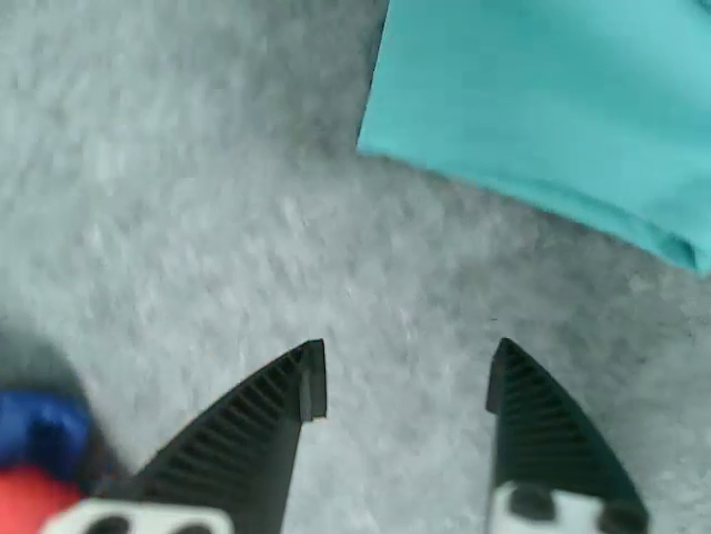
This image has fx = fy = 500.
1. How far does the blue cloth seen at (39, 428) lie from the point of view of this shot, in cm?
17.5
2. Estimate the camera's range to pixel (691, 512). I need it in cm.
22.4
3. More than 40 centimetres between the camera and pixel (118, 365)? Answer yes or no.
no
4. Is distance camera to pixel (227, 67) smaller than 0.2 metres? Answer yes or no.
yes
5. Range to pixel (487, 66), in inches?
6.0
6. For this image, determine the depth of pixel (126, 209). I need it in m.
0.168
